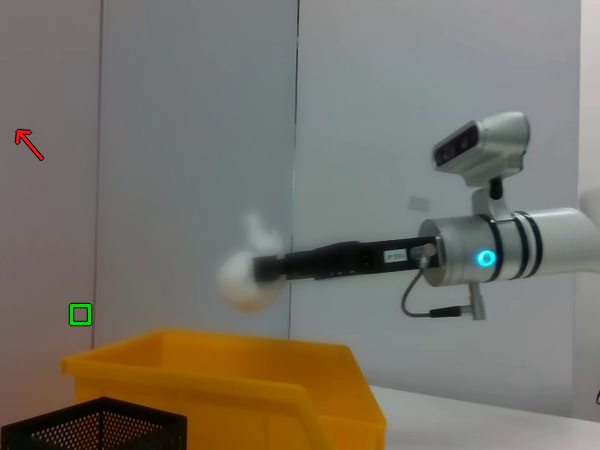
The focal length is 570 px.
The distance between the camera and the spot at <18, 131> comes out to 47 cm.
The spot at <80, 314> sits 53 cm from the camera.
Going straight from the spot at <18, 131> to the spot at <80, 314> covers 17 cm.
